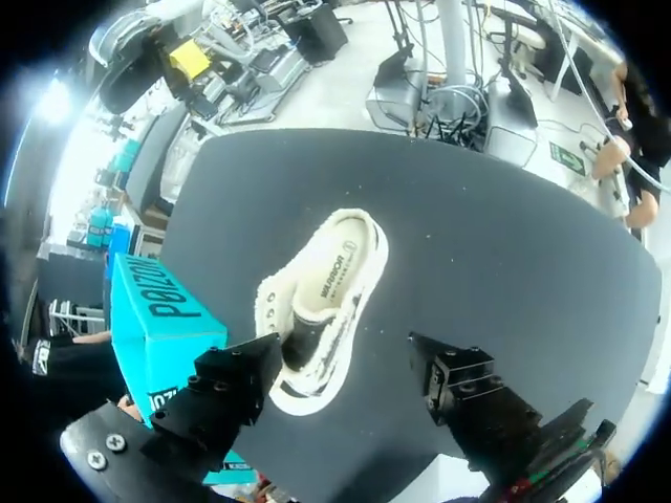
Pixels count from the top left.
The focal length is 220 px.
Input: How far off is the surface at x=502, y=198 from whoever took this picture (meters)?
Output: 0.224
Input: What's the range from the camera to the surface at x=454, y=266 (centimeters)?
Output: 23.6
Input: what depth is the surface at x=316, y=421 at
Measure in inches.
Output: 9.7
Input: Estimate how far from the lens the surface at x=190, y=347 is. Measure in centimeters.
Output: 25.1
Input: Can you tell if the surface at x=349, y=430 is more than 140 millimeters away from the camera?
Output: Yep.
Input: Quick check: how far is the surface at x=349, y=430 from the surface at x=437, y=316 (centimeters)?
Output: 19.0
